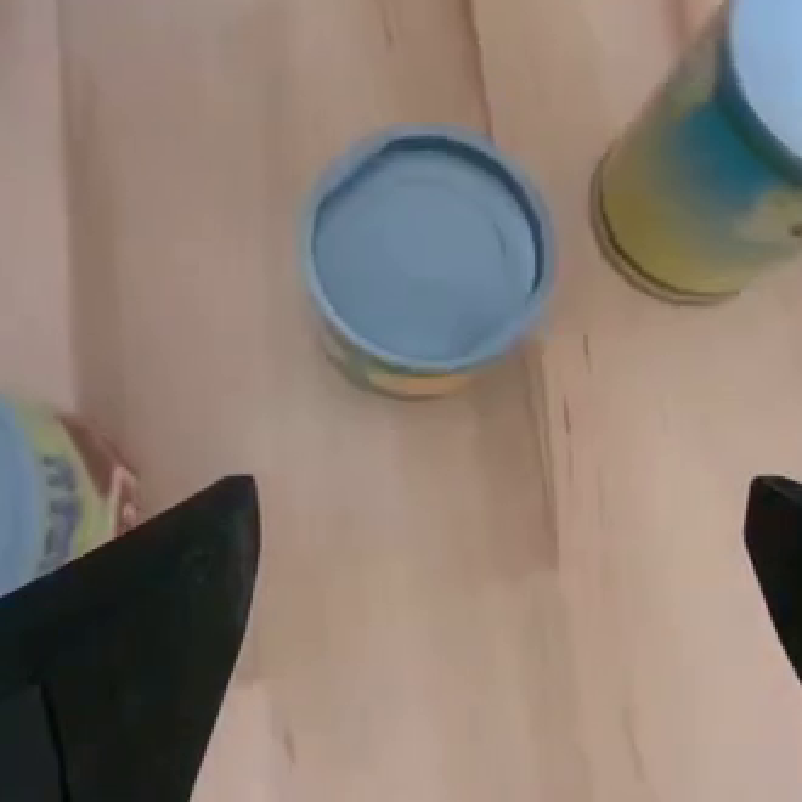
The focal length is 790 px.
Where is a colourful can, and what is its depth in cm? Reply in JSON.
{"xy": [428, 253], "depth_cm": 19.7}
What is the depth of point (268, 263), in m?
0.250
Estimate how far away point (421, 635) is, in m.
0.235
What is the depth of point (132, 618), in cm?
7.1
